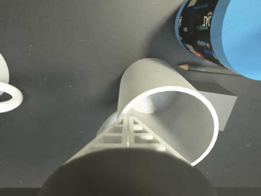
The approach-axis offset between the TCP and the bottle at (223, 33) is 0.6in.
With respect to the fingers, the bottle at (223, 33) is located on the right.
